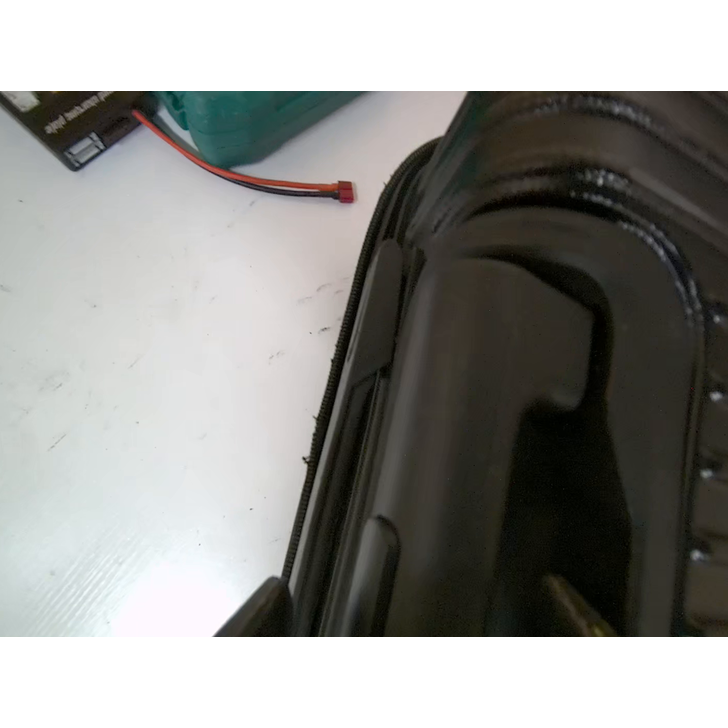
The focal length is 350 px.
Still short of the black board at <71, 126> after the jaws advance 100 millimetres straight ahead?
yes
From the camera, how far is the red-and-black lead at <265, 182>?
246 millimetres
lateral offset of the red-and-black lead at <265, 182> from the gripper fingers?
106 millimetres to the left
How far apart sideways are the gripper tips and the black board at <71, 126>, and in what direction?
199 millimetres to the left
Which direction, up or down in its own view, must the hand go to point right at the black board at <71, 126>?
up
